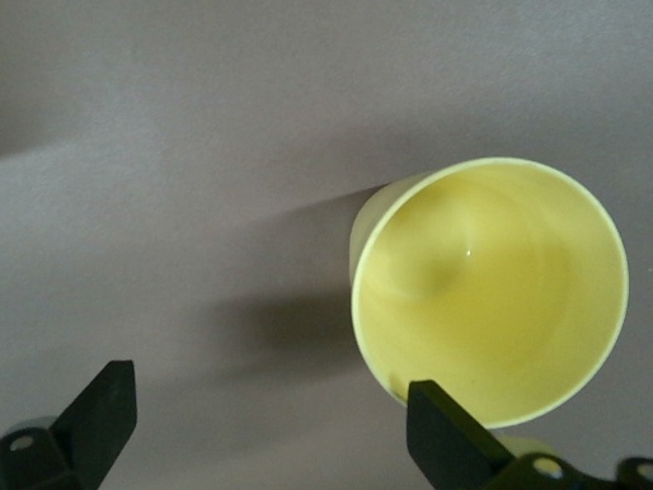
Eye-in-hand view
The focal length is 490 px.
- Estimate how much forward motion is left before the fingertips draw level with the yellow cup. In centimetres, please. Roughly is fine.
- Approximately 4 centimeters
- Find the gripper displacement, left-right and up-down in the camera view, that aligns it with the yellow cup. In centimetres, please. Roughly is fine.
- Right by 8 centimeters, up by 4 centimeters
